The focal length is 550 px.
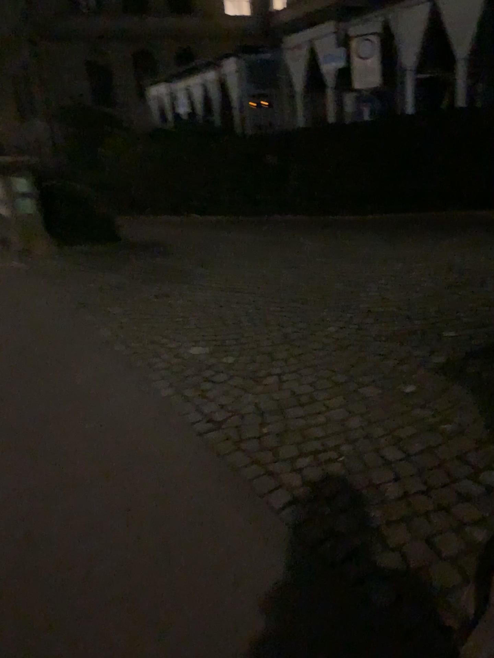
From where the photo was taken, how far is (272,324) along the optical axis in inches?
149

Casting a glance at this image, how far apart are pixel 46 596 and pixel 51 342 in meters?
2.32

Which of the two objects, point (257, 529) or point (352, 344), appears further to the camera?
point (352, 344)

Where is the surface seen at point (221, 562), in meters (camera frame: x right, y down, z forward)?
(-0.08, 0.78, 1.77)

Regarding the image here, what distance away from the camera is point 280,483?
6.98 ft

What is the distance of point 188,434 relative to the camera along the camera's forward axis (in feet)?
8.28

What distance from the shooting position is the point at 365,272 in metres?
4.85

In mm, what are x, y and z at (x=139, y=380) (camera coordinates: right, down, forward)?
(-608, 334, 3104)

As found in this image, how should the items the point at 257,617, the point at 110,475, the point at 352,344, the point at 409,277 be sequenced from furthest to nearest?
the point at 409,277 → the point at 352,344 → the point at 110,475 → the point at 257,617

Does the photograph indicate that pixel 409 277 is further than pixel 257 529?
Yes

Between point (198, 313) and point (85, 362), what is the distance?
3.36 feet

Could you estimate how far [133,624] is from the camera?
1.59 metres

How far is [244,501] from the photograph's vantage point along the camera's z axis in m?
2.05

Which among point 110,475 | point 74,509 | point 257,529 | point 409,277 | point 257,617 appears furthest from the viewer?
point 409,277

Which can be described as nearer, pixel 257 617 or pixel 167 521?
pixel 257 617

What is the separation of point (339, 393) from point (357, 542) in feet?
3.38

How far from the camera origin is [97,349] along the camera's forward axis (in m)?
3.59

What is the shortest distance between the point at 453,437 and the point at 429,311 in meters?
1.62

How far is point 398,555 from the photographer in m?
1.71

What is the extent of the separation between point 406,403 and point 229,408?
85 cm

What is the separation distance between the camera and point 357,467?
2156 mm

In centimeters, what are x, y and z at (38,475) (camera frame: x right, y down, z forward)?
(-88, 66, 233)

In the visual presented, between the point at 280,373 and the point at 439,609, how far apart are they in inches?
64.9
